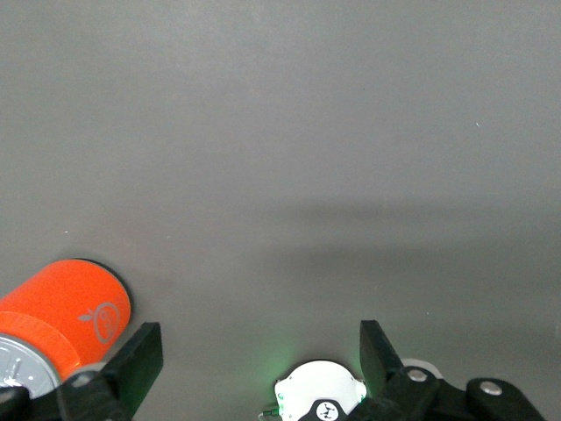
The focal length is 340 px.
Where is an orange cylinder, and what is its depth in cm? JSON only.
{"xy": [68, 311], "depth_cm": 50.0}
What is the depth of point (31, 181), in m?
0.573
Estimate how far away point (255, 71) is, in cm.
51.6
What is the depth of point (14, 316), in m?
0.457
